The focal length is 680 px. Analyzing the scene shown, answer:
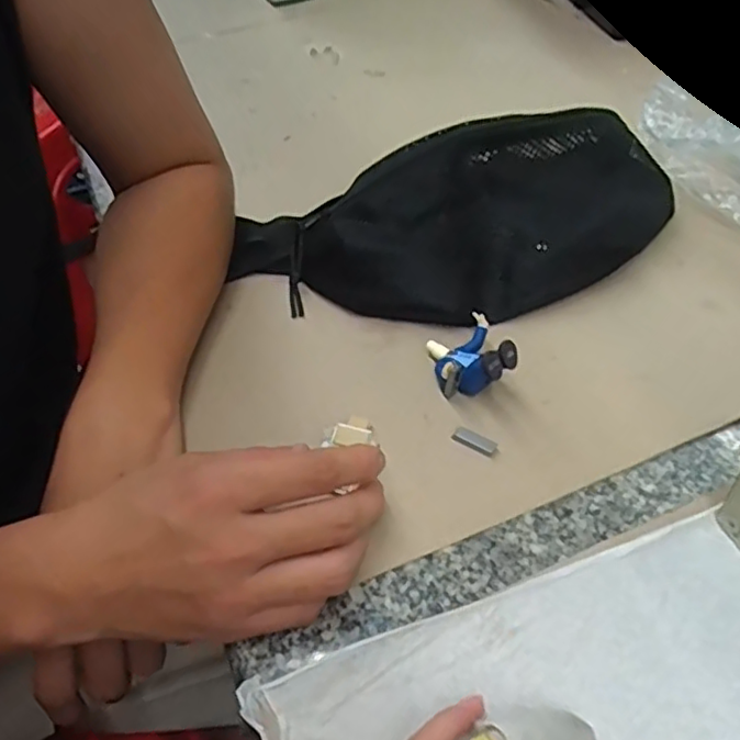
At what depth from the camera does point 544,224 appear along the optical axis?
0.447m

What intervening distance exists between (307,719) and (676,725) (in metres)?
0.148

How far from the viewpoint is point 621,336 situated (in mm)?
420

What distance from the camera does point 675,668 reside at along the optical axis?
0.287m

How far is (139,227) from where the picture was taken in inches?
16.25

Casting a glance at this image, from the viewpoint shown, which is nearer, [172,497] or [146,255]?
[172,497]

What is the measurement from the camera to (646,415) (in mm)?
376

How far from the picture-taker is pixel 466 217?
44.3cm

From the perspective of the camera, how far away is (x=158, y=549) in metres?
0.282

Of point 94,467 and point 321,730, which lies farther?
point 94,467

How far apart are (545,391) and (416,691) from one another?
0.181 m

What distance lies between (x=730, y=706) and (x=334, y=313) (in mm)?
301

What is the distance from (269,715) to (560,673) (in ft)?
0.404

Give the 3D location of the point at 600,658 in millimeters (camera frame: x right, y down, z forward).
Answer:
(98, 123, 292)

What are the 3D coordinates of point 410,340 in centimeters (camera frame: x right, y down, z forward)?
(2.5, -1.8, 43.1)

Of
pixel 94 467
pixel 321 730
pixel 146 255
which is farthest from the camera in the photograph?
pixel 146 255

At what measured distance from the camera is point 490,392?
15.61 inches

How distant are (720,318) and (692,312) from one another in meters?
0.017

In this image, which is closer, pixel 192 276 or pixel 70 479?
pixel 70 479

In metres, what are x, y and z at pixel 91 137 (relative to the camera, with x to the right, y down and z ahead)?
(-0.161, -0.135, 0.396)

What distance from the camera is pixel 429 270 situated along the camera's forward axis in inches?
17.26

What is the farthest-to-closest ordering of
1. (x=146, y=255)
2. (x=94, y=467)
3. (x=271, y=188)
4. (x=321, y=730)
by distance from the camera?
(x=271, y=188)
(x=146, y=255)
(x=94, y=467)
(x=321, y=730)
